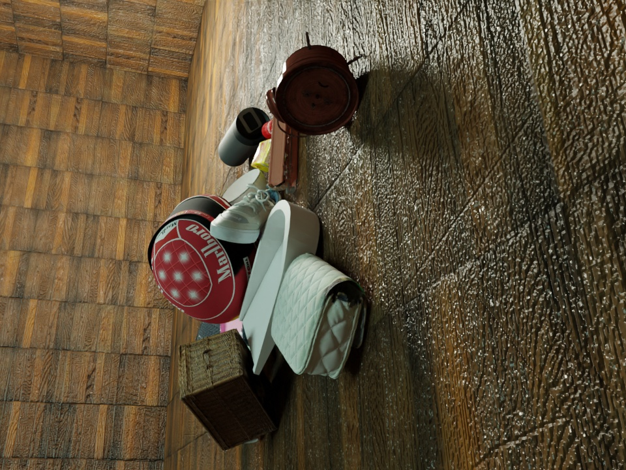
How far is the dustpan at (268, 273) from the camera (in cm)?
100.4
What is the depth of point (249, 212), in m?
1.064
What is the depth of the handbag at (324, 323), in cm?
82.2
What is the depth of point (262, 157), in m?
1.212
